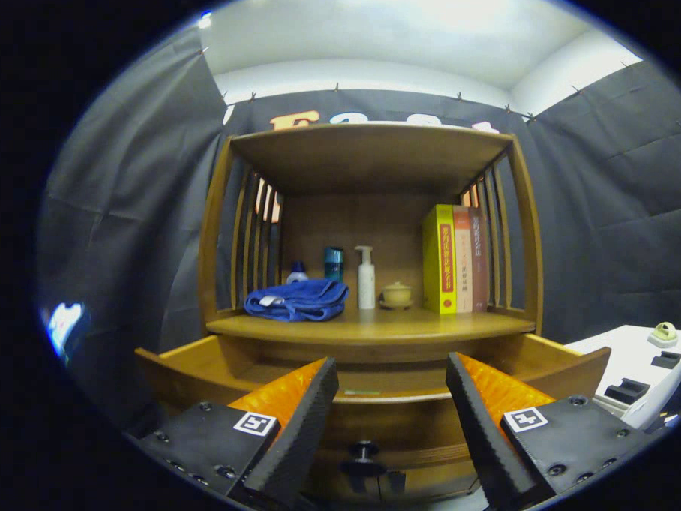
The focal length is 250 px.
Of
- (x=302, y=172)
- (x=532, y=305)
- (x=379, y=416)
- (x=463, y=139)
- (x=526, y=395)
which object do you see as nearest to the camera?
(x=526, y=395)

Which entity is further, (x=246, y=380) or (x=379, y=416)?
(x=246, y=380)

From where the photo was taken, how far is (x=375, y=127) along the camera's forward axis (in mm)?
408

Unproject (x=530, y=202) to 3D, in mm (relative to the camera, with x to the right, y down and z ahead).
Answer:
(312, -110, 314)

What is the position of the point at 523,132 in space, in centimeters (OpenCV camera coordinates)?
(102.5, -88.0, 97.9)

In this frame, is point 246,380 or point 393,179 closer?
point 246,380

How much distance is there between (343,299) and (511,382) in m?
0.46

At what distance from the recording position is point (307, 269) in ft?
2.49

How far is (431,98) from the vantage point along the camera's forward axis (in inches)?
41.92

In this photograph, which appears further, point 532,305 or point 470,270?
point 470,270

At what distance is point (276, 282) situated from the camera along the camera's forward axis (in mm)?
727

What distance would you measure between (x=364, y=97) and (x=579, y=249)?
148.3 cm

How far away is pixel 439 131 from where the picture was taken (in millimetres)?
393

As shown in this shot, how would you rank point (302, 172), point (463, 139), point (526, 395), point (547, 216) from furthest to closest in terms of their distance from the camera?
1. point (547, 216)
2. point (302, 172)
3. point (463, 139)
4. point (526, 395)

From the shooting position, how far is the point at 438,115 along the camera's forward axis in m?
1.03

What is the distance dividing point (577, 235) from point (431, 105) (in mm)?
1137

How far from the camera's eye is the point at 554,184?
0.90 m

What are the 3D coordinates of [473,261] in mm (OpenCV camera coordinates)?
(305, 14, 507)

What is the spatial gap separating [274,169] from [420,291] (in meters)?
0.57

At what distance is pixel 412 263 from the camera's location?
0.71 m

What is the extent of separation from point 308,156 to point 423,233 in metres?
0.41

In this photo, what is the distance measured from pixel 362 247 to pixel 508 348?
0.49 metres

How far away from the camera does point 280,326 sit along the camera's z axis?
1.354 feet
